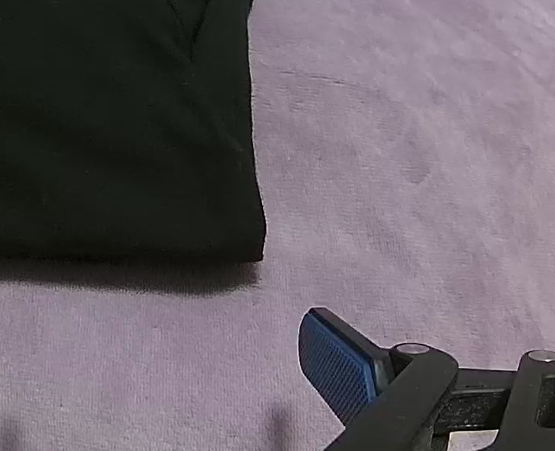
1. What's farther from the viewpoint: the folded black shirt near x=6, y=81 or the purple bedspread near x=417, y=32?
purple bedspread
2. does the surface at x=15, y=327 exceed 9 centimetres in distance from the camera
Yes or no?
Yes
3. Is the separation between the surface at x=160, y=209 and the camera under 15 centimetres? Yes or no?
No
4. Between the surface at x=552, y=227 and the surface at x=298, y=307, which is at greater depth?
surface at x=552, y=227
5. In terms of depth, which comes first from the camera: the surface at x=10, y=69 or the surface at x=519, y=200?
surface at x=10, y=69
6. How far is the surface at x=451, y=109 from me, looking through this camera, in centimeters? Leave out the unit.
26.7
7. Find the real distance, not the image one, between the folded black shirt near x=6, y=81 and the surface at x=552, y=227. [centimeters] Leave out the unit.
23.1
